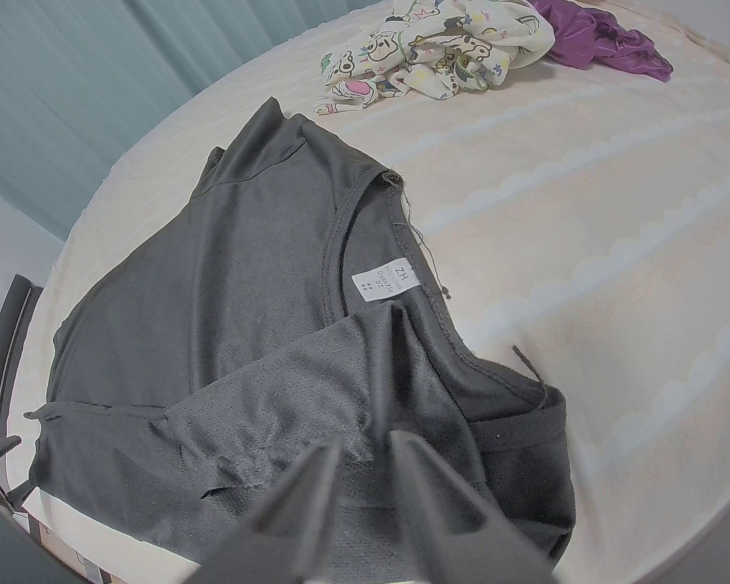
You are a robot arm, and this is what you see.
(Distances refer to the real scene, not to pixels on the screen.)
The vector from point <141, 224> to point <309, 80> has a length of 36.6 centimetres.
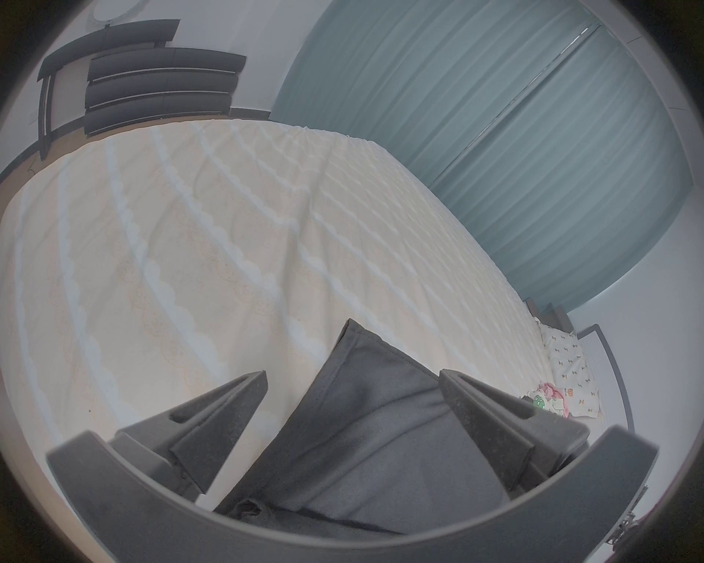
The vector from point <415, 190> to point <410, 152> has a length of 68.5 centimetres.
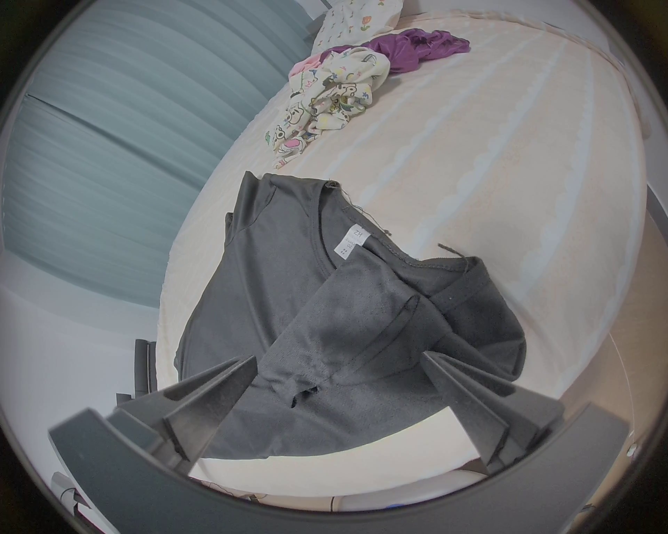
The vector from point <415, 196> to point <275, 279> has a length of 17.7 centimetres.
